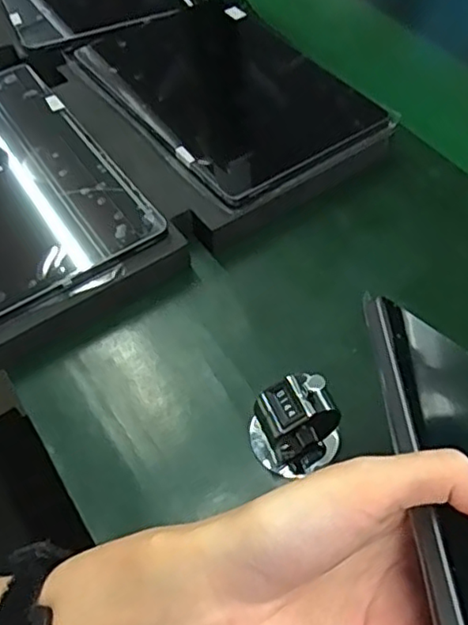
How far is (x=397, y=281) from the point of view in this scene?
0.46 m

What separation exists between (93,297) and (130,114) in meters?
0.20

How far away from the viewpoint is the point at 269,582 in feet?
0.64

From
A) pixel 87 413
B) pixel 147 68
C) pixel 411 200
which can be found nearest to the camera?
pixel 87 413

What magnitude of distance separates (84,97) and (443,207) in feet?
1.08

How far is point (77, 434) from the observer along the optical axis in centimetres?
39.0

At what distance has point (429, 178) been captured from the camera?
0.51m

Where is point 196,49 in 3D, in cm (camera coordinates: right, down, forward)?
(-3.5, -24.9, 59.1)

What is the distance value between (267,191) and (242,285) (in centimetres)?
7.5

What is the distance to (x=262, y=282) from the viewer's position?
0.46 metres

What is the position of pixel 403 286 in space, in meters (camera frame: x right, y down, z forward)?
(0.127, -0.019, 0.457)

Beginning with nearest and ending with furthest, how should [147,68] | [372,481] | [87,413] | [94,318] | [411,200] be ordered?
[372,481] < [87,413] < [94,318] < [411,200] < [147,68]

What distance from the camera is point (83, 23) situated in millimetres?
618

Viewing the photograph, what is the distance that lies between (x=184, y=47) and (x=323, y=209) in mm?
227

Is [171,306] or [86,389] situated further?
[171,306]

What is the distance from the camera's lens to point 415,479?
20.0 cm

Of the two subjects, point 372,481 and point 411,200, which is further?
point 411,200

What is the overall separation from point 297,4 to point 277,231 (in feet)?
1.44

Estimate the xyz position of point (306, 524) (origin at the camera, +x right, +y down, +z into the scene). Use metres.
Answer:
(0.023, 0.066, 0.192)

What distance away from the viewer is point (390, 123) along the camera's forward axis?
0.52 metres

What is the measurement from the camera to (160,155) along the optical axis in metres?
0.50

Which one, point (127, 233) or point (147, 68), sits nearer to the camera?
point (127, 233)
